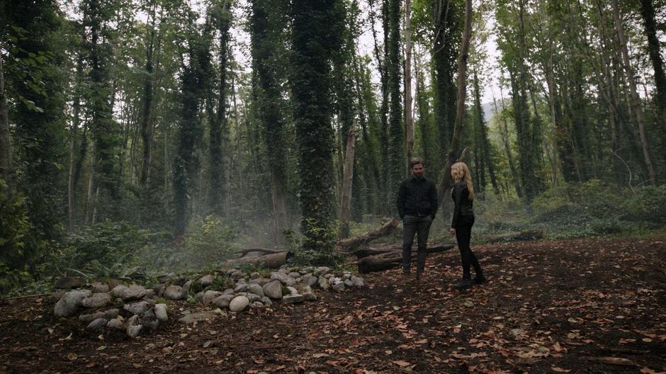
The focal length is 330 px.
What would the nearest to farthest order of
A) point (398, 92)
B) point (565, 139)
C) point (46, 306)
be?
point (46, 306), point (398, 92), point (565, 139)

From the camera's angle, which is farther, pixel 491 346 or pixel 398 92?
pixel 398 92

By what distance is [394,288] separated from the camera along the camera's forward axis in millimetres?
6562

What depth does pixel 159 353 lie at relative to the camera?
3.68m

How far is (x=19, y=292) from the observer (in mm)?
5852

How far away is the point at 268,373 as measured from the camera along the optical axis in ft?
10.2

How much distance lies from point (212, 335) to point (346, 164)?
11.0 m

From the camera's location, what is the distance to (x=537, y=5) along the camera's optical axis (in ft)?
68.0

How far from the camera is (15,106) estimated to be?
37.7 ft

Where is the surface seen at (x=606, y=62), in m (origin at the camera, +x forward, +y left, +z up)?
(19.94, -16.42, 7.46)

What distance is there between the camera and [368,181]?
28812 millimetres

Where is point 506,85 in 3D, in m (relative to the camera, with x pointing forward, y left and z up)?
(31.91, -16.62, 9.76)

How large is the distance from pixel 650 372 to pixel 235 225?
2133 centimetres

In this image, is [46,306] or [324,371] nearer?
[324,371]

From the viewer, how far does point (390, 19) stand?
57.4ft

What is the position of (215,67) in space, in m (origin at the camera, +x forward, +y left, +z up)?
(22.75, 8.02, 8.17)

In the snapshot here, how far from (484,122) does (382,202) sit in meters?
17.3

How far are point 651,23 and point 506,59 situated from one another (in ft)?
41.1

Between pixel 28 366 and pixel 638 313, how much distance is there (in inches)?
263

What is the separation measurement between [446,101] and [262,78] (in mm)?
12387

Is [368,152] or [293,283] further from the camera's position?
[368,152]

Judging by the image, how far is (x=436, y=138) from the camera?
3058cm

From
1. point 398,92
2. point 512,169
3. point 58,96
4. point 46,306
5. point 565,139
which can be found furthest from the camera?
point 512,169
